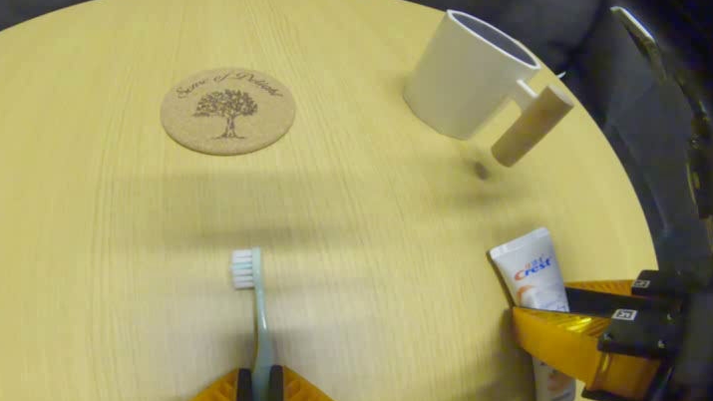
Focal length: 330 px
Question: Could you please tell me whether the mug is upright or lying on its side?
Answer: The mug is upright.

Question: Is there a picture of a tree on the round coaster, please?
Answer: Yes, there is.

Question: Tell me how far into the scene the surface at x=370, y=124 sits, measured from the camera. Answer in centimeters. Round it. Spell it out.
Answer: Twenty-four centimetres

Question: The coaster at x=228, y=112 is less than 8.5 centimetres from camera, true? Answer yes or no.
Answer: No

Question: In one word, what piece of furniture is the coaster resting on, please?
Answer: Table

